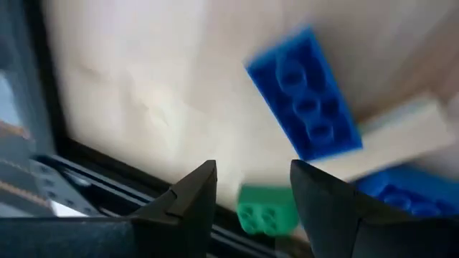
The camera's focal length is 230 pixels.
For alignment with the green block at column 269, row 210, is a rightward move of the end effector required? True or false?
true
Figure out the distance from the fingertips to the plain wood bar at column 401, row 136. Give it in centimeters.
roughly 7.8 cm
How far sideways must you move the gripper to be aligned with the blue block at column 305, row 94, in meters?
Best guess: 0.024 m to the right.
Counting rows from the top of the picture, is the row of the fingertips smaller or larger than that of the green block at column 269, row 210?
The row number is smaller for the fingertips.
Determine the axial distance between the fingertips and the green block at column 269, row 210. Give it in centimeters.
Approximately 4.2 cm.
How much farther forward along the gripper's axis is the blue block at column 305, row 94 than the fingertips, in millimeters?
Something like 11 mm.
